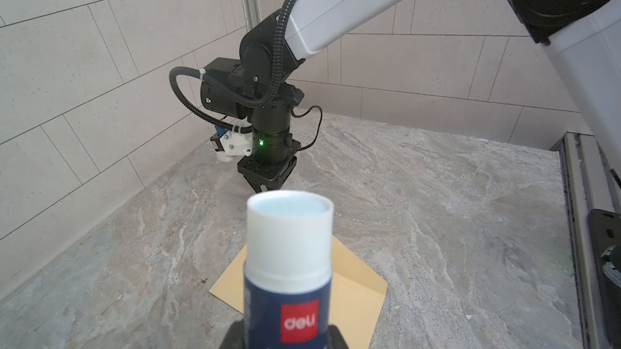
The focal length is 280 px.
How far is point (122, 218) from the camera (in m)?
0.56
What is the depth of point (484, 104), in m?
0.60
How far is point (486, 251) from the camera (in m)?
0.39
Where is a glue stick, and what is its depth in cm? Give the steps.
Pixel: (290, 217)
Edge pixels: (244, 299), (329, 300)
Apparent span = √((329 - 244)² + (300 - 299)²) = 85 px
Real span ≈ 2.2 cm
Distance = focal length · real span / apparent span = 280 · 2.2 / 85 = 7.2 cm
